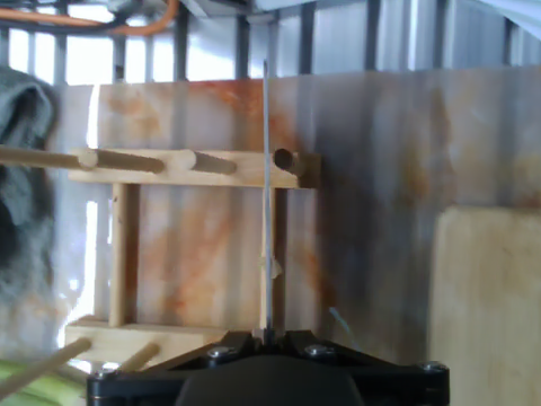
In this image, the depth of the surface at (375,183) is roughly 31 cm.
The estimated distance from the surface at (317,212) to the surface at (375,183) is 4 cm.
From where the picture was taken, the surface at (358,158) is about 31 cm away.
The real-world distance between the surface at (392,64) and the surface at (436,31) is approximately 3 cm.
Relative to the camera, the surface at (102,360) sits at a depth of 31 cm.
